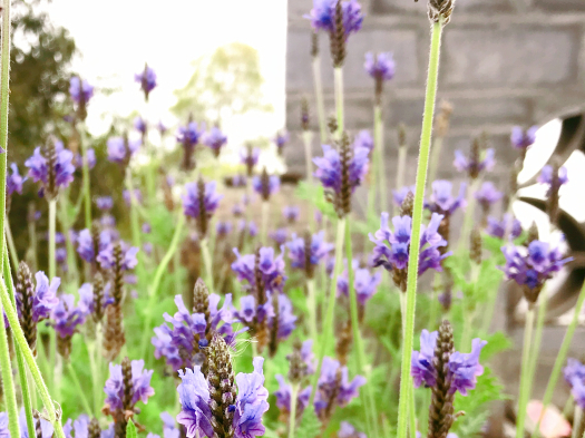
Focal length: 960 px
Edge to edge, the purple flower spike at (400,247) spans three centimetres.
From where the picture was taken, the purple flower spike at (400,247) is about forty-one centimetres away.
The distance from the camera to the green stem at (402,416) is thirty-three centimetres.
